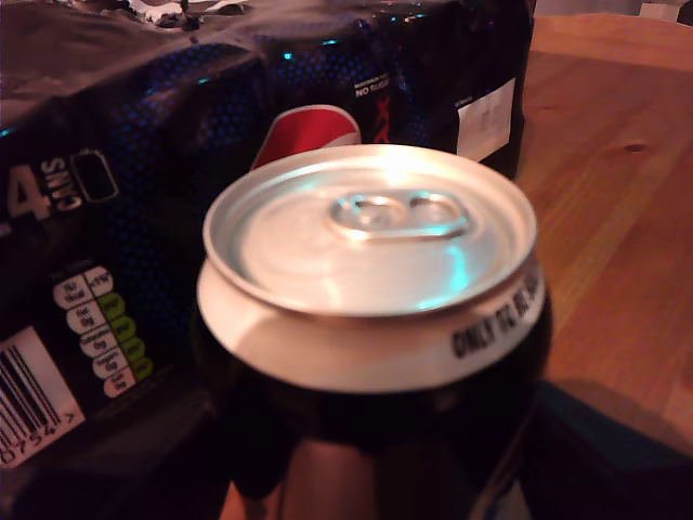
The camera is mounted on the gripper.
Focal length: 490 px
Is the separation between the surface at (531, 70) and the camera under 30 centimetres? no
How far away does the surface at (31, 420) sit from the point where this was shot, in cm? 13.0 centimetres
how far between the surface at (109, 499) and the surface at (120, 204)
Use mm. 85 millimetres
